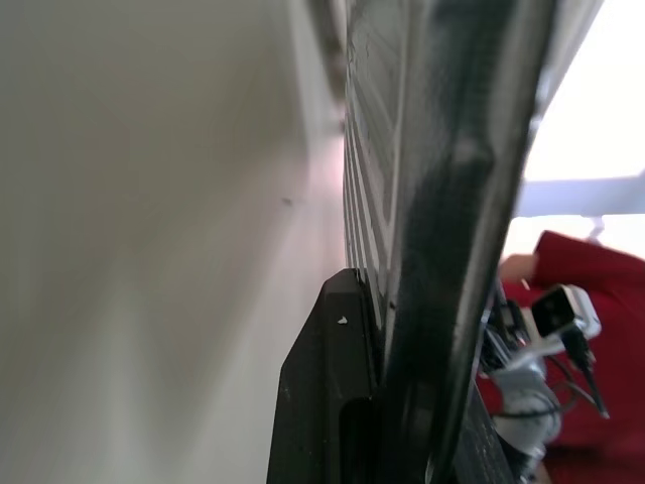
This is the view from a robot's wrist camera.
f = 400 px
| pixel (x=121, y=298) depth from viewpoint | 105 millimeters. |
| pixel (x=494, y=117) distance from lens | 44 millimeters. |
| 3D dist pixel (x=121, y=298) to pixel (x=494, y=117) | 99 millimeters. |
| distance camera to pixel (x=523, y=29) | 41 millimeters. |
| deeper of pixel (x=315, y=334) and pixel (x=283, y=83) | Pixel (x=283, y=83). |
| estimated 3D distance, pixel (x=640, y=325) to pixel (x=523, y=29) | 1141 millimeters. |
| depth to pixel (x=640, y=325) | 906 millimeters. |
